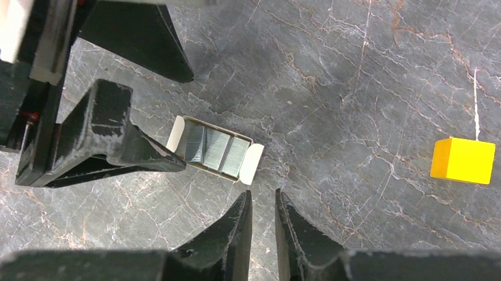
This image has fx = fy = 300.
Query: Looking at the small box @ (232, 151), how wide is it in metres?
Result: approximately 0.033m
